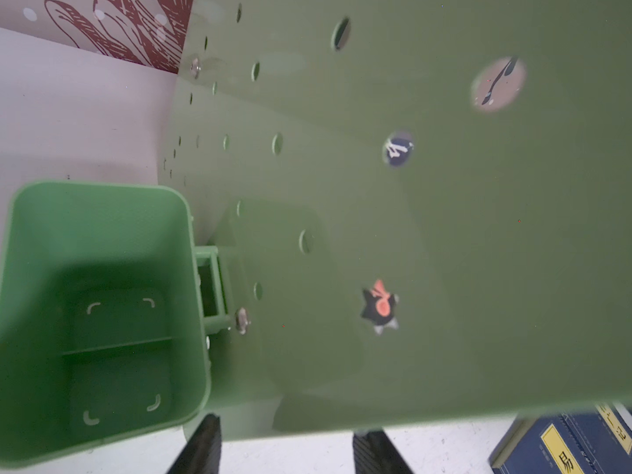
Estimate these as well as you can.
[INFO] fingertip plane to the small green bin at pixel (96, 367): 6.8 cm
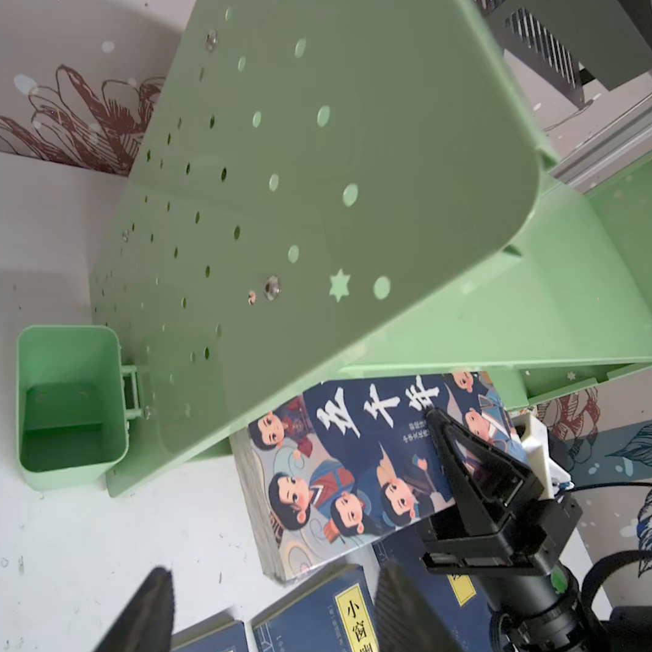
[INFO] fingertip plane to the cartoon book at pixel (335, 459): 13.4 cm
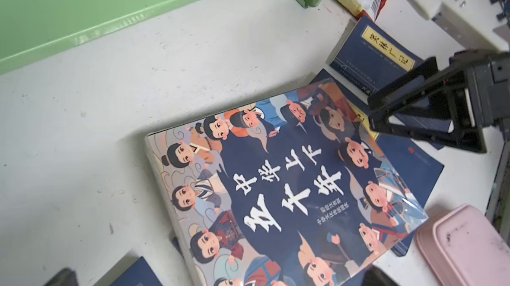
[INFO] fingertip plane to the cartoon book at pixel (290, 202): 14.0 cm
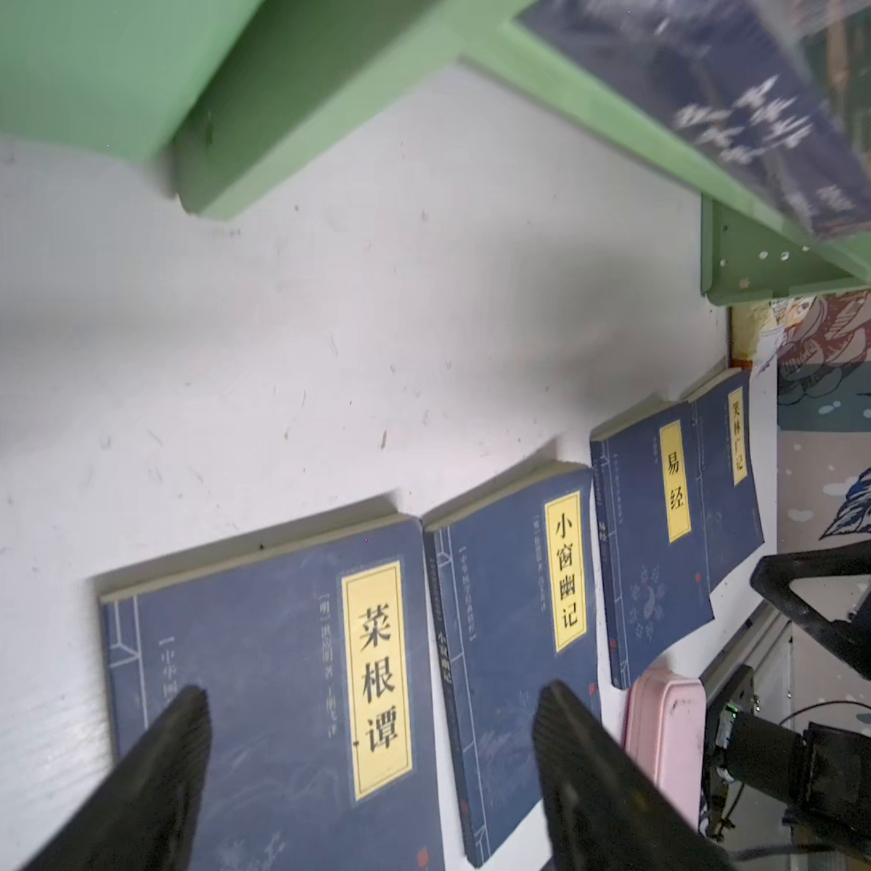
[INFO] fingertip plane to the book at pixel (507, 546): 15.6 cm
